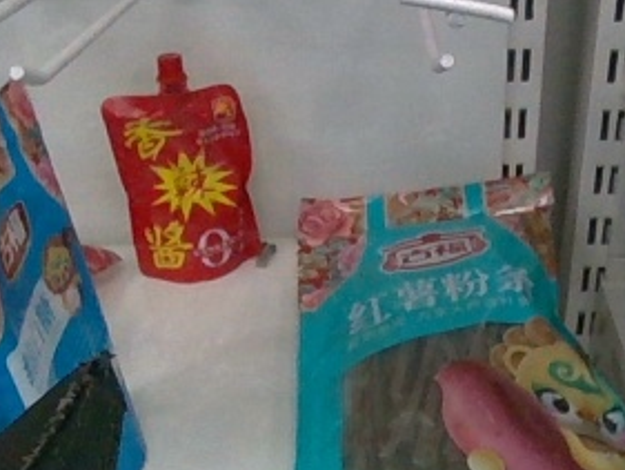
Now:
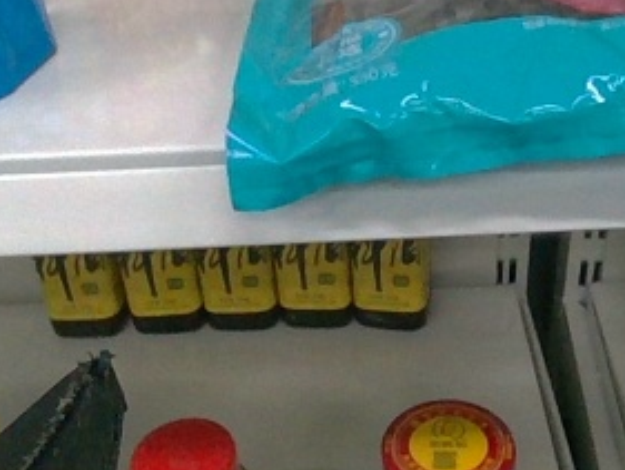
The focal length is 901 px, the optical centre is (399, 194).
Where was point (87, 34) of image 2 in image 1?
[167, 424]
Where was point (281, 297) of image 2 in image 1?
out of view
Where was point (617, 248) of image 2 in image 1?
hidden
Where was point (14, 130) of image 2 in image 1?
out of view
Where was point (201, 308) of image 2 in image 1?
out of view
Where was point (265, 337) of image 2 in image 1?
out of view
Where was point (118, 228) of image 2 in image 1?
out of view
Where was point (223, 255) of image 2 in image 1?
out of view
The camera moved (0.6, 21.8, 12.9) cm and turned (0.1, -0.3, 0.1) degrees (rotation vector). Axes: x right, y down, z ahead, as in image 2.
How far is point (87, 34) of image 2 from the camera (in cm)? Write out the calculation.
Match in image 1: (167, 424)
Lens distortion: small
With the camera's turn undone = (167, 424) rotated by (-0.1, 0.3, -0.1) degrees = (172, 426)
Parallax in y = 426 − 34 = 392 px
Pixels from centre = 426 − 194 = 232 px
Depth = (focal length × move down − pixels from centre × move ahead) / parallax = (901 × 21.8 − 232 × 12.9) / 392 = (19641.8 − 2992.8) / 392 = 16649 / 392 = 42.5 cm
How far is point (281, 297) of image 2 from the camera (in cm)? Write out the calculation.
Match in image 1: out of view, so can't triangulate
Depth by eye ≈ 70.5 cm
